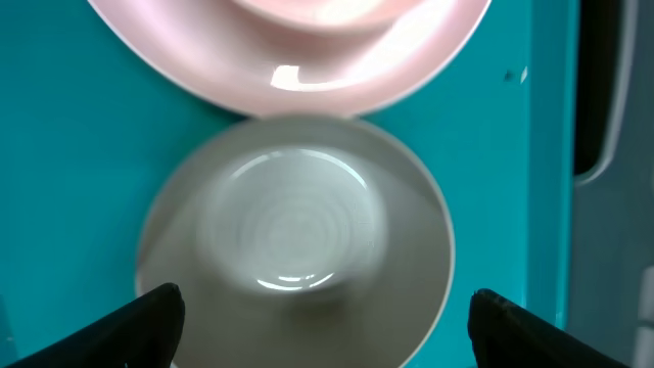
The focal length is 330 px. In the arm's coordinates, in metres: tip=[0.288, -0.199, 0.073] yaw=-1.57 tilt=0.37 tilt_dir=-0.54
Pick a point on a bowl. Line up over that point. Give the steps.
Bowl: pixel (298, 236)
Going straight down, the gripper lands at: (296, 231)
Gap right in the image: about 0.001 m
Gap up in the image: about -0.002 m
Image right, in the arm's axes = (cos(yaw), sin(yaw)) = (cos(-1.57), sin(-1.57)) = (0.001, -1.000)
Image up, in the arm's axes = (-sin(yaw), cos(yaw)) = (1.000, 0.001)
Move = gap right * image right + gap up * image up = 0.001 * (0.001, -1.000) + (-0.002) * (1.000, 0.001) = (-0.002, -0.001) m
Goal = tip + move = (0.288, -0.199) + (-0.002, -0.001) = (0.286, -0.200) m
Length of the move = sqrt((-0.002)^2 + (-0.001)^2) = 0.002 m
Lined up before moving (within 0.02 m)? 0.002 < 0.02, so yes
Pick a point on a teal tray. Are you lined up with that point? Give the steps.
Teal tray: pixel (103, 126)
Going straight down, the gripper lands at: (296, 231)
Gap right in the image: about -0.086 m
Gap up in the image: about 0.052 m
Image right, in the arm's axes = (cos(yaw), sin(yaw)) = (cos(-1.57), sin(-1.57)) = (0.001, -1.000)
Image up, in the arm's axes = (-sin(yaw), cos(yaw)) = (1.000, 0.001)
Move = gap right * image right + gap up * image up = -0.086 * (0.001, -1.000) + 0.052 * (1.000, 0.001) = (0.052, 0.086) m
Goal = tip + move = (0.288, -0.199) + (0.052, 0.086) = (0.340, -0.113) m
Length of the move = sqrt(0.052^2 + 0.086^2) = 0.100 m
Lined up (within 0.02 m)? 0.100 >= 0.02, so no
